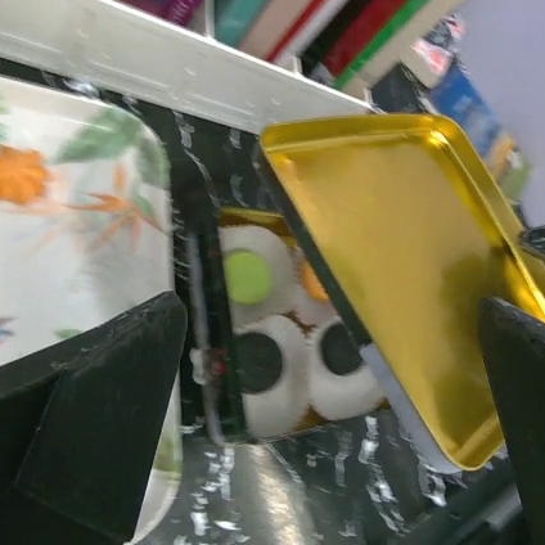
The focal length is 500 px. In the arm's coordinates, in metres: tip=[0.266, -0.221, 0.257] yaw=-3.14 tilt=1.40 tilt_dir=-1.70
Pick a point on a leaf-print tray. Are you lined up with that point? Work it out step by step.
Leaf-print tray: at (48, 198)
Going straight down, the gripper lands at: (99, 408)
Offset right in the picture ≈ -0.065 m
Offset up in the picture ≈ 0.132 m
Picture right, in the arm's axes = (cos(yaw), sin(yaw)) = (cos(-3.14), sin(-3.14)) = (-1.000, -0.002)
Picture up, in the arm's axes = (-sin(yaw), cos(yaw)) = (0.002, -1.000)
Move = offset right × picture right + offset up × picture up = -0.065 × (-1.000, -0.002) + 0.132 × (0.002, -1.000) = (0.065, -0.132) m
Target = tip + move = (0.266, -0.221) + (0.065, -0.132) = (0.331, -0.353) m
Distance to move = √(0.065² + (-0.132)²) = 0.147 m
Lined up (within 0.02 m)? 0.147 ≥ 0.02, so no
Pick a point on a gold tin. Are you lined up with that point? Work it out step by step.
Gold tin: at (405, 226)
Going straight down, the gripper lands at: (99, 408)
Offset right in the picture ≈ 0.089 m
Offset up in the picture ≈ 0.083 m
Picture right, in the arm's axes = (cos(yaw), sin(yaw)) = (cos(-3.14), sin(-3.14)) = (-1.000, -0.002)
Picture up, in the arm's axes = (-sin(yaw), cos(yaw)) = (0.002, -1.000)
Move = offset right × picture right + offset up × picture up = 0.089 × (-1.000, -0.002) + 0.083 × (0.002, -1.000) = (-0.089, -0.083) m
Target = tip + move = (0.266, -0.221) + (-0.089, -0.083) = (0.177, -0.304) m
Distance to move = √((-0.089)² + (-0.083)²) = 0.122 m
Lined up (within 0.02 m)? 0.122 ≥ 0.02, so no
